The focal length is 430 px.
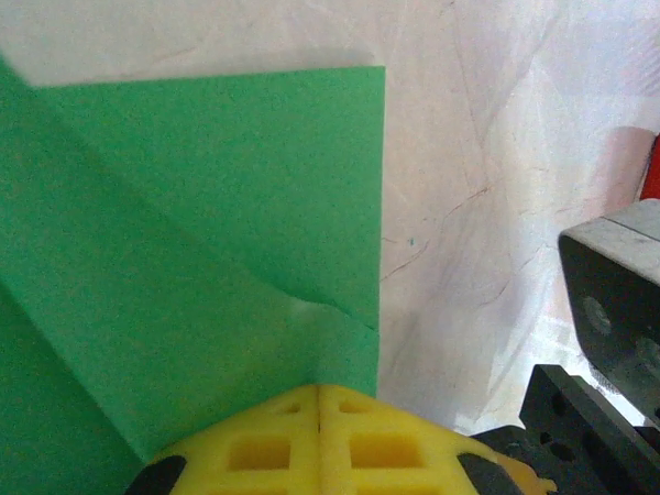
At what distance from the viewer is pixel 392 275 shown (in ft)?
0.355

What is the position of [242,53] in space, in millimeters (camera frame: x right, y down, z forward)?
(-13, -28, 62)

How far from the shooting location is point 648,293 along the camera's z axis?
0.086 metres

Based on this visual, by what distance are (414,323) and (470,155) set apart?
0.167ft

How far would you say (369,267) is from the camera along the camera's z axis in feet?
0.323

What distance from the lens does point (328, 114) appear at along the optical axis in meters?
0.078

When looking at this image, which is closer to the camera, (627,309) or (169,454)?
(169,454)

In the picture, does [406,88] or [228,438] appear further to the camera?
[406,88]

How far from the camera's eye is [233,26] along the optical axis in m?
0.060

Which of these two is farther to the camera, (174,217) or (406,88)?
(406,88)

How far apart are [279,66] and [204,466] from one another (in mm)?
61

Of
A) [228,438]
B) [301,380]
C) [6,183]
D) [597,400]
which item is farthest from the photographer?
[597,400]

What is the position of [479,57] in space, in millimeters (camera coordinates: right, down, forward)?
(39, -50, 115)

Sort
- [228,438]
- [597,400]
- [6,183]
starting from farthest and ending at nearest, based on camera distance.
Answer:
[597,400], [228,438], [6,183]

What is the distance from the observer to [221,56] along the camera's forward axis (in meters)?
0.060

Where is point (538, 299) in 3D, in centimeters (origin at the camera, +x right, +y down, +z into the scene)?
(10.5, 2.6, 22.0)

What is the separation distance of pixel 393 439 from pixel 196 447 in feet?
0.104

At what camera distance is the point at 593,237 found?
0.099 meters

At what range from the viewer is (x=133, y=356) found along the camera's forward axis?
0.061m

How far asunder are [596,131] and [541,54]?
0.349ft

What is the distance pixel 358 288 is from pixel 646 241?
0.200 ft

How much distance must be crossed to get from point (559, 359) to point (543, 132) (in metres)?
0.195

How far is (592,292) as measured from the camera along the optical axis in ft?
0.348
